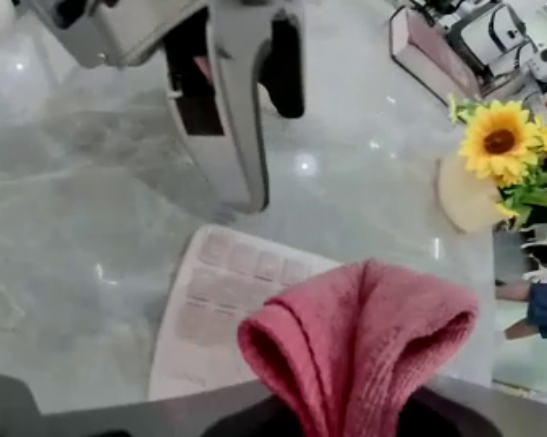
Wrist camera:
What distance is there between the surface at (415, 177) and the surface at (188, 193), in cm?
24.7 cm.
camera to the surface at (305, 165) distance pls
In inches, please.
8.4 in.
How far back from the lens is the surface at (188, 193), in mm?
176 mm.
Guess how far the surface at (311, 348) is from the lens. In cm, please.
6.9 cm.
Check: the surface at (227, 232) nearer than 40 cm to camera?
Yes.
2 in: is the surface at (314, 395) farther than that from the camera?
Yes.
